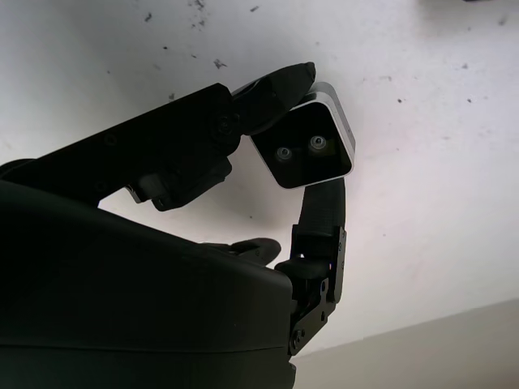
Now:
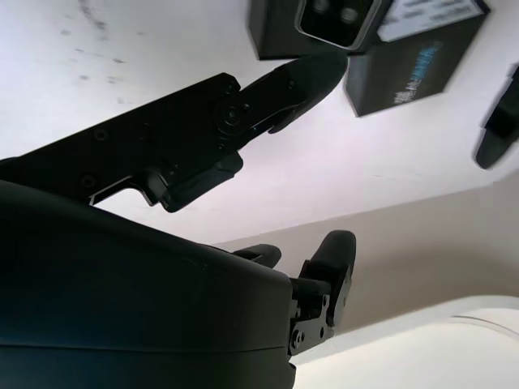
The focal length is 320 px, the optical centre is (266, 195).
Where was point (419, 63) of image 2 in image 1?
out of view
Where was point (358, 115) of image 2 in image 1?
out of view
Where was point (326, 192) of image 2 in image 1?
[469, 268]
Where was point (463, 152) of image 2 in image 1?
out of view
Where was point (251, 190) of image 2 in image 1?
[372, 268]
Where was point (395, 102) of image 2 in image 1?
out of view
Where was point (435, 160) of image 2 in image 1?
out of view
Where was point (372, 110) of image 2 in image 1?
out of view
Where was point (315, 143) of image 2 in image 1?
[471, 191]
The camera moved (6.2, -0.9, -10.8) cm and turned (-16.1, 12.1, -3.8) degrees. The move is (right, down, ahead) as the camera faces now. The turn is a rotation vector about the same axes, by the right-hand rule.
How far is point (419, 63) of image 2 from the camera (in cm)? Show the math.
In image 1: out of view, so can't triangulate
Depth ≈ 26.6 cm
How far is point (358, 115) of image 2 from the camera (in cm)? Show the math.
In image 1: out of view, so can't triangulate
Depth ≈ 31.3 cm
